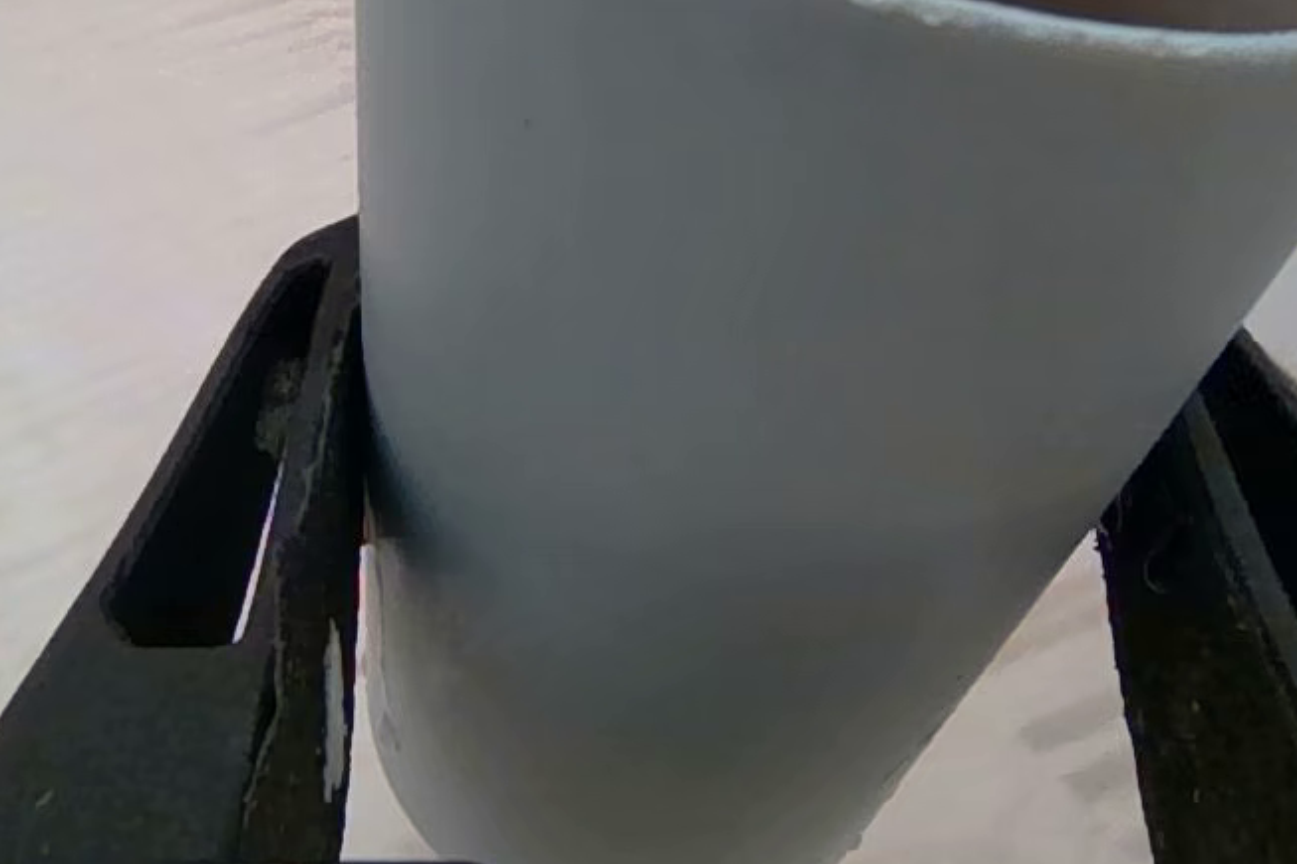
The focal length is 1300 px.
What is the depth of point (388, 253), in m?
0.081
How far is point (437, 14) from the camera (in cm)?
6.3
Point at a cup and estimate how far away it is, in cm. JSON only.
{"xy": [835, 227], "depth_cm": 5.7}
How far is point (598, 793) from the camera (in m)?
0.102
